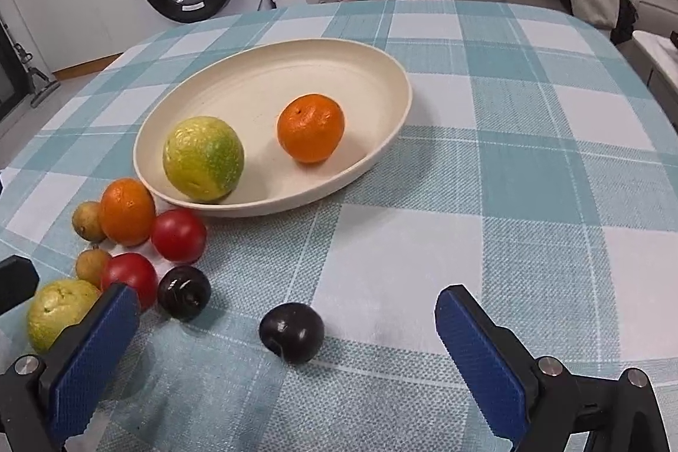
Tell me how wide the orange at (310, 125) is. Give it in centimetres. 3.7 centimetres
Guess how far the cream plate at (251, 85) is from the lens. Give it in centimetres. 30.4 centimetres
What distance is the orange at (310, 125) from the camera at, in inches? 7.7 inches
